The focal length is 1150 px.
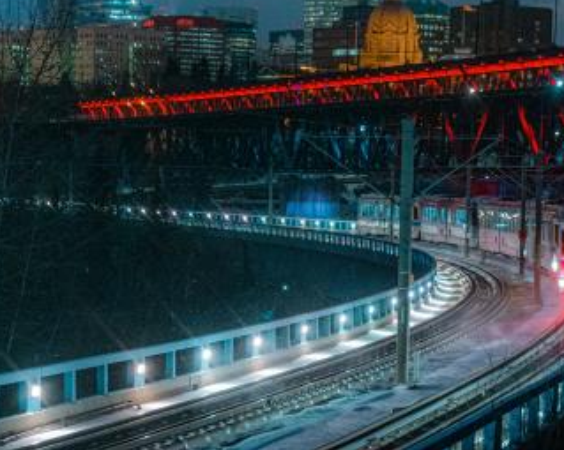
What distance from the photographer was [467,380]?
25.7 meters

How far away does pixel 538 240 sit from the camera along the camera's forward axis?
1620 inches

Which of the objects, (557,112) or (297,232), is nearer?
(557,112)

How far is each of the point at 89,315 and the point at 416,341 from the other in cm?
2376

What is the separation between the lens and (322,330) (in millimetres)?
35514

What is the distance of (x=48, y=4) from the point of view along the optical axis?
32525mm

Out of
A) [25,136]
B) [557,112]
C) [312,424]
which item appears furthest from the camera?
[557,112]

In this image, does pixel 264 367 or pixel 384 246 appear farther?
pixel 384 246

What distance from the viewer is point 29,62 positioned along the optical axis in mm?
31143

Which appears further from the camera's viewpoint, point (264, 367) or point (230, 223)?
point (230, 223)

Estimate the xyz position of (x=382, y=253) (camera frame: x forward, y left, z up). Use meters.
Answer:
(61.59, -5.42, -1.52)

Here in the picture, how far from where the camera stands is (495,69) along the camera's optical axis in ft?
247

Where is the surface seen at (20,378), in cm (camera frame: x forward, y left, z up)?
(1929, 431, -253)

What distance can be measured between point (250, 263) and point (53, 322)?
3354cm

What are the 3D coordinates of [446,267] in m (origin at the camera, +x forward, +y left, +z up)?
(56.96, -8.20, -2.12)

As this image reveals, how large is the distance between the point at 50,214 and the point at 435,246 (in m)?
32.7

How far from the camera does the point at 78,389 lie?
3873 cm

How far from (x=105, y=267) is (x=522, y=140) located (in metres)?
25.3

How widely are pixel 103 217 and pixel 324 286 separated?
17.0 metres

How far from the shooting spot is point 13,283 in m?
43.9

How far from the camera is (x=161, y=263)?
6925 centimetres

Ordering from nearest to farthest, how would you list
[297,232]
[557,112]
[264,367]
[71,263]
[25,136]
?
[264,367] → [25,136] → [71,263] → [557,112] → [297,232]

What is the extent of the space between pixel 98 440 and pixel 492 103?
51126 millimetres
